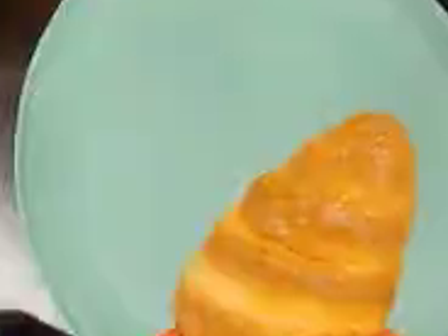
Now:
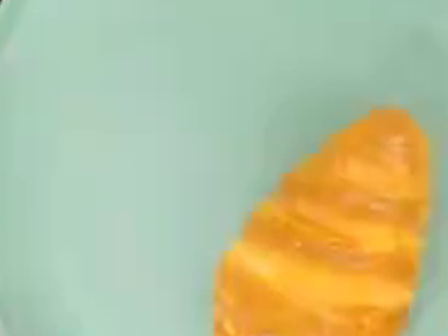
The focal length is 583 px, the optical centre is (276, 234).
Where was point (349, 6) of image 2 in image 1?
[314, 18]
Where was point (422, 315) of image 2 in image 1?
hidden
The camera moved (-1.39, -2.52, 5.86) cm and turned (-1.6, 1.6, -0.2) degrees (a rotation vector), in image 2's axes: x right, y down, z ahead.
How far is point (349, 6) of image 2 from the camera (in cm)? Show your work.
Match in image 1: (314, 18)
Lens distortion: small
With the camera's turn undone = (314, 18) rotated by (1.6, -1.6, 0.2) degrees = (299, 0)
Parallax in x = 299 - 349 = -50 px
Pixels from centre = 299 - 276 = 23 px
Depth = (focal length · move right - pixels from centre · move ahead) / parallax = (583 · (-1.39) - 23 · 5.86) / (-50) = (-810.37 - 134.78) / (-50) = -945.15 / (-50) = 18.9 cm
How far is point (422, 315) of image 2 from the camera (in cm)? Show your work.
Match in image 1: hidden, so can't triangulate
Depth by eye ≈ 21.3 cm
